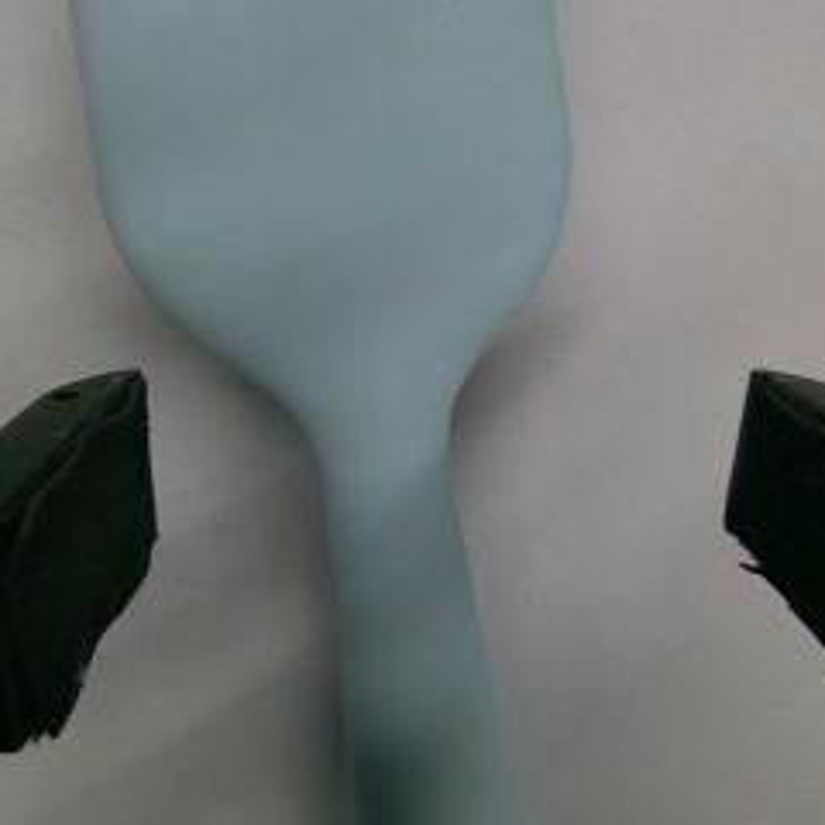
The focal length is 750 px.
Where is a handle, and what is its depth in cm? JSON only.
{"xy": [427, 747], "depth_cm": 11.1}
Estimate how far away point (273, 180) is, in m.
0.11
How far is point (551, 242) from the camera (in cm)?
11.6
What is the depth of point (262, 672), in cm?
13.8
